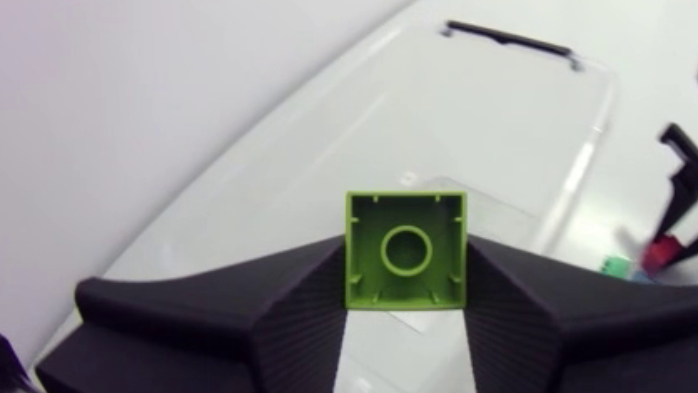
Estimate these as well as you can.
Q: how far away is the point at x=384, y=321 from the camera in this shot
Measure in inches. Roughly is fine.
A: That's 13 inches.
Q: how far away is the point at x=498, y=10 from the camera in this shot
Measure in inches. Roughly is fine.
A: That's 23 inches.
Q: how far away is the point at x=500, y=56 from the camera in this shot
Measure in inches. Roughly is fine.
A: That's 10 inches.
Q: how far away is the point at x=222, y=184 from the camera in this shot
Measure in inches. Roughly is fine.
A: That's 9 inches.
Q: how far away is the point at x=313, y=340 from the camera in this shot
Measure in inches. Roughly is fine.
A: That's 3 inches.
Q: how far away is the point at x=667, y=248 from the camera in this shot
Measure in inches. Roughly is fine.
A: That's 10 inches.
